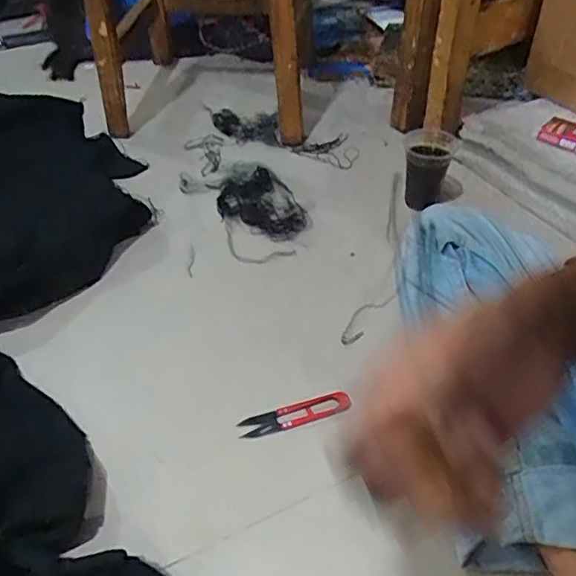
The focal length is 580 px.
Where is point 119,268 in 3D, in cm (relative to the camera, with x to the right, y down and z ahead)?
(-20.4, -2.4, 70.0)

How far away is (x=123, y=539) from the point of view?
1.527ft

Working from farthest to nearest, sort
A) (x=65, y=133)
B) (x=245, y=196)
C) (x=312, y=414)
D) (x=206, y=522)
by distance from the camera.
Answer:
(x=65, y=133) → (x=245, y=196) → (x=312, y=414) → (x=206, y=522)

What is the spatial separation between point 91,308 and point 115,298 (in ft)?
0.096

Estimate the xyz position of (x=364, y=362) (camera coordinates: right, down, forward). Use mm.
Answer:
(75, 74, 570)

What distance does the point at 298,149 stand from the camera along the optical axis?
90.4 cm

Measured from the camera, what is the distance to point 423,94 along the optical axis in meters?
0.896

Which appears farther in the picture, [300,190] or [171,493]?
[300,190]

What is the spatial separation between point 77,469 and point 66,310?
0.704 feet

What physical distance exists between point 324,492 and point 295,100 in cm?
61.0

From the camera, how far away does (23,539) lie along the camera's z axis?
17.28 inches

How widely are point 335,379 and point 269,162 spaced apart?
407 mm

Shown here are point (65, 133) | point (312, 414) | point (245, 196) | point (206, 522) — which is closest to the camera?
point (206, 522)

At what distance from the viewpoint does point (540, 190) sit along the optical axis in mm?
738

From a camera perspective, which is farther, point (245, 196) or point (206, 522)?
point (245, 196)

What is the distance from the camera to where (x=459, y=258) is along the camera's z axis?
55.1cm

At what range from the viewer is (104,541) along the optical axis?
0.465m

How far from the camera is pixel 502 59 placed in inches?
41.08

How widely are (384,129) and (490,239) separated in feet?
1.505

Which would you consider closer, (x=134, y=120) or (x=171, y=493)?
(x=171, y=493)

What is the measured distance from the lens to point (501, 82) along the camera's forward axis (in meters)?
1.050

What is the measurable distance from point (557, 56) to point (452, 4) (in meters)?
0.201

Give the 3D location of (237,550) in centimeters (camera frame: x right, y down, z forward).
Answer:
(-4.1, 21.0, 46.5)
